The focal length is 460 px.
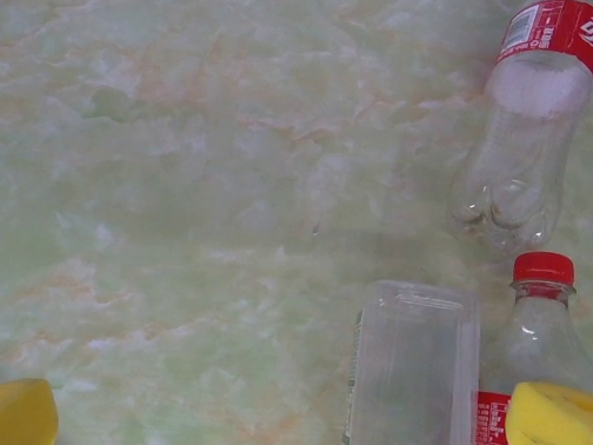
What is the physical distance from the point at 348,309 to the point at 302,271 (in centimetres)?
3.7

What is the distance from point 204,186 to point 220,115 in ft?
0.185

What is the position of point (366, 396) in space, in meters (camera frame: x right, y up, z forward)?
(0.036, -0.089, 0.238)

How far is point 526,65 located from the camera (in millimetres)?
299

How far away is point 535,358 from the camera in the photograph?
0.249 meters

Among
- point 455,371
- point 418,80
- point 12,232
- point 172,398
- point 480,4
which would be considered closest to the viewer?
point 455,371

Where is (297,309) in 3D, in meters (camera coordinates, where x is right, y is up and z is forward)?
(0.000, -0.053, 0.284)

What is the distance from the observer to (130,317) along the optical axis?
27.6cm

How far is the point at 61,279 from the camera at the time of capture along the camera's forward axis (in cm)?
28.2

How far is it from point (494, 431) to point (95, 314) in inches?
8.96

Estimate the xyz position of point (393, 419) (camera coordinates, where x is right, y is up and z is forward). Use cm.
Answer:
(4.9, -9.9, 23.3)

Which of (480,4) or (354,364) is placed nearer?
(354,364)

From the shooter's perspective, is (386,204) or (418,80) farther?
(418,80)

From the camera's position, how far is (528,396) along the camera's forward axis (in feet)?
0.285

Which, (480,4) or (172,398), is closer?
(172,398)

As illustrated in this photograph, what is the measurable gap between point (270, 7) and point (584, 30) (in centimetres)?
21.9

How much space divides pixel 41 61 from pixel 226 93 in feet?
0.470

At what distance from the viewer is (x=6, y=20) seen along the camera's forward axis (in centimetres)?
35.2

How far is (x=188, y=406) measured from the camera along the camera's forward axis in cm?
26.0

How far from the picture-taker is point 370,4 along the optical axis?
0.375 m

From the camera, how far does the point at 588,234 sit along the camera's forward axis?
31.3cm

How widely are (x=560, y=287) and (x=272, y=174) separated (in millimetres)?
184

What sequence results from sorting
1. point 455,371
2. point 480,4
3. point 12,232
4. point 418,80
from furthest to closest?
point 480,4
point 418,80
point 12,232
point 455,371
